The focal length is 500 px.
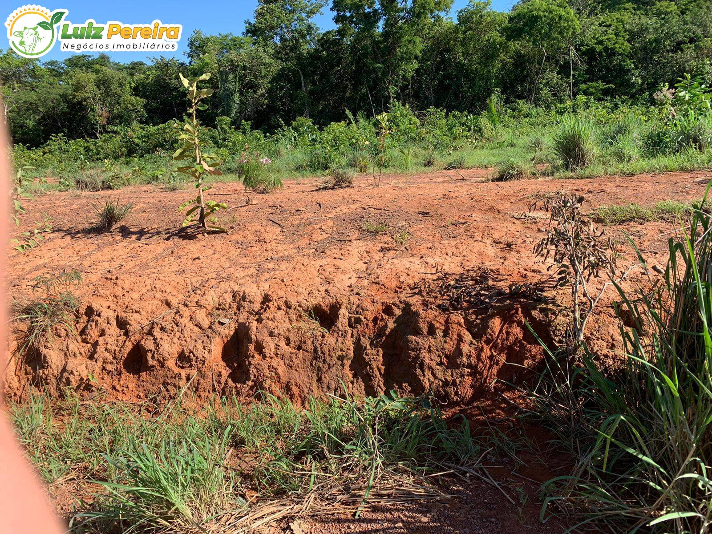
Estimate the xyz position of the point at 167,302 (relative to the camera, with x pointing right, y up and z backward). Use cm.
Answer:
(-128, -24, -341)

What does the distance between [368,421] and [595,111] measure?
37.4ft

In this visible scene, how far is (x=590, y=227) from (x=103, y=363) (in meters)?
3.08

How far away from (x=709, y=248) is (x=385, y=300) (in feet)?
5.43

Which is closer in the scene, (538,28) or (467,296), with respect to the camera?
(467,296)

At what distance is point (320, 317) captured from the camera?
3.10 metres

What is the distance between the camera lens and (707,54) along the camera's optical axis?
17.4 metres

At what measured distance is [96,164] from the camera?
1580 cm

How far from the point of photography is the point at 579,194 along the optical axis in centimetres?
444

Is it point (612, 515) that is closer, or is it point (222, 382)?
point (612, 515)

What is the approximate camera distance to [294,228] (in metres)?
4.31

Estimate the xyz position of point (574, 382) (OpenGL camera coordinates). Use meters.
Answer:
(1.06, -0.56, -2.41)

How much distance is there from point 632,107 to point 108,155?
18.1 metres

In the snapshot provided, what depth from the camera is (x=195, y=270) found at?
371 centimetres

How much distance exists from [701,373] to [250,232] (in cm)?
342

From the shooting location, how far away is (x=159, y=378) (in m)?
3.18

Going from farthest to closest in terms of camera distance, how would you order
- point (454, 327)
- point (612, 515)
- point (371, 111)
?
point (371, 111) > point (454, 327) > point (612, 515)

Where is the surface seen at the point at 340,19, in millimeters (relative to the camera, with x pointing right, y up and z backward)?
(-688, 10783, -21766)

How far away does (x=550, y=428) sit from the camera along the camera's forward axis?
228 centimetres

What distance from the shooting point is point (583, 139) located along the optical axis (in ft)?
19.2

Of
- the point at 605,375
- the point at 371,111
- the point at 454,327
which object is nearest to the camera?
the point at 605,375

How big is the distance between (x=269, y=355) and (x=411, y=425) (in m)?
1.01

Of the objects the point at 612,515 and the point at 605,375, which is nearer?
the point at 612,515
